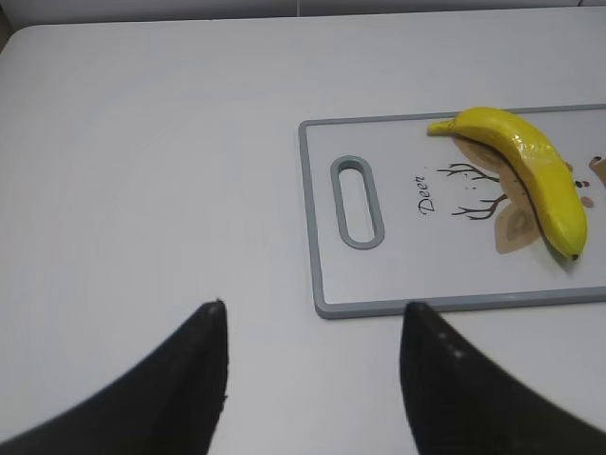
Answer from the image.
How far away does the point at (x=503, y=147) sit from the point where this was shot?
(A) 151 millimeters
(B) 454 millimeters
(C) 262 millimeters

B

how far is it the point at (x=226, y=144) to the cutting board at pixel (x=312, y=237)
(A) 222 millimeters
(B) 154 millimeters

B

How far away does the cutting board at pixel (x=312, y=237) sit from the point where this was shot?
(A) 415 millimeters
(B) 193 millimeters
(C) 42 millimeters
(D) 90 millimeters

A

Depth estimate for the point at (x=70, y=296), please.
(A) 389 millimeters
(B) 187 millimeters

A

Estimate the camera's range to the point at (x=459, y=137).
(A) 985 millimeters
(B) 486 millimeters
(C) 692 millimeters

B

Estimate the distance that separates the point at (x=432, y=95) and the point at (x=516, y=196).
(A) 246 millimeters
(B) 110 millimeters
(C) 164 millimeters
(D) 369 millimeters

C

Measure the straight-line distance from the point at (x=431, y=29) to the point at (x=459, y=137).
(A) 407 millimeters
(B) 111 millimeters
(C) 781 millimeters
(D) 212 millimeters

D

